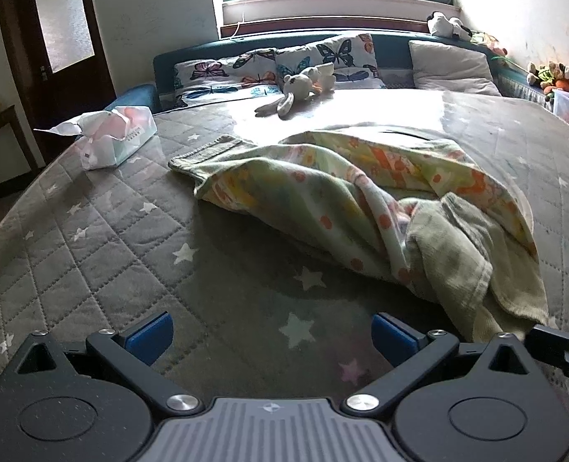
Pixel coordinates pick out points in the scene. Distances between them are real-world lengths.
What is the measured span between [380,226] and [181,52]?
1842 millimetres

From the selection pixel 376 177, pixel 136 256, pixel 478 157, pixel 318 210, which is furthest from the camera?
pixel 478 157

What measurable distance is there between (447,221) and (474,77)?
199.2 cm

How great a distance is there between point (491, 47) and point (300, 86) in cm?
208.6

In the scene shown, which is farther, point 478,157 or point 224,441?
point 478,157

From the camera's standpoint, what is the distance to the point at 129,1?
1.337m

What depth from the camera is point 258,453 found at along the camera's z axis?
4.4 cm

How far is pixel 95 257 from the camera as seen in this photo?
0.841 feet

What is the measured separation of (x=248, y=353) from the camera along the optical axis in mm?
177

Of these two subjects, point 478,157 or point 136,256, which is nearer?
point 136,256

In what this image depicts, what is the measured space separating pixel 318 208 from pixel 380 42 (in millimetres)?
1846

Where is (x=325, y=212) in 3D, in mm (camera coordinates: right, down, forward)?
(27, -12, 198)

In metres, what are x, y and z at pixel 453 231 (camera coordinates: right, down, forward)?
(0.097, 0.000, 0.159)

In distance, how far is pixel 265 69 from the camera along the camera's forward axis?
5.055 feet

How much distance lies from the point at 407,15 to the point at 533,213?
2599mm

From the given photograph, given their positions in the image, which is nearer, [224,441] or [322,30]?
[224,441]

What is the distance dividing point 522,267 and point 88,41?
2.655 m

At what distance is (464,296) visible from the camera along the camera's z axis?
0.128m

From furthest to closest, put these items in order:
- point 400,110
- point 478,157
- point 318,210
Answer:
1. point 400,110
2. point 478,157
3. point 318,210

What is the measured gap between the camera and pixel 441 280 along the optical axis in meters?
0.142

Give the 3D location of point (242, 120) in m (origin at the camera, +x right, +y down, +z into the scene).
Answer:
(-0.067, -0.181, 0.482)

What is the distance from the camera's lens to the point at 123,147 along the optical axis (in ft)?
1.338

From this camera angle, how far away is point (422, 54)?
152.4 centimetres
